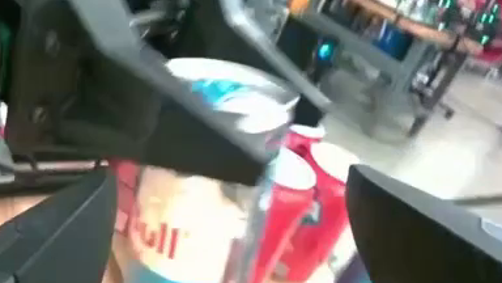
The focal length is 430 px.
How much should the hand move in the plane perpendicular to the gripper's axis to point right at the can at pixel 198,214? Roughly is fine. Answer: Left: 1 cm, down: 3 cm
